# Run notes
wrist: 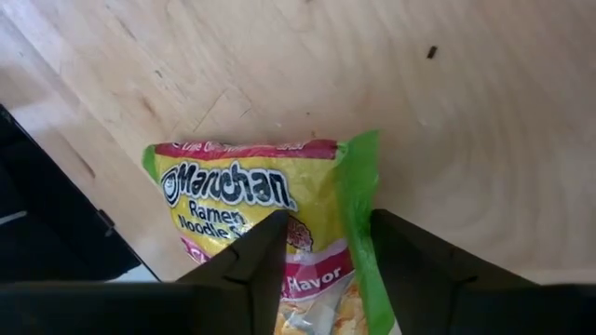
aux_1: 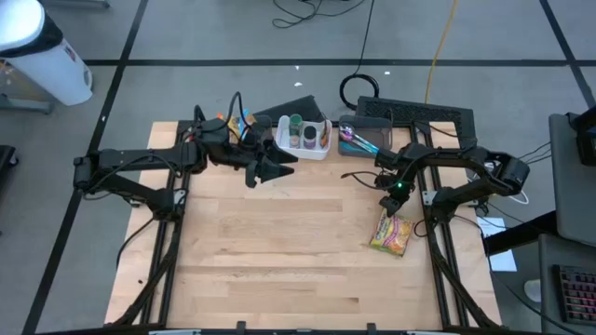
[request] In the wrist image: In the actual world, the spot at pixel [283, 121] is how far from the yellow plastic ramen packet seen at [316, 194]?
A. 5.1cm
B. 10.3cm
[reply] A. 5.1cm
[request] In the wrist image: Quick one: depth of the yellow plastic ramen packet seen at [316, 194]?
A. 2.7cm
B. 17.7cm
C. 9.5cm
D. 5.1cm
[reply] C. 9.5cm
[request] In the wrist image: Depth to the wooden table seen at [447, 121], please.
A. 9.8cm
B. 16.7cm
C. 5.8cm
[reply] A. 9.8cm
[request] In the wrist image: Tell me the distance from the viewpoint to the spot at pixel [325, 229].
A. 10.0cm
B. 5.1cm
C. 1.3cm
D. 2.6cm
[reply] A. 10.0cm
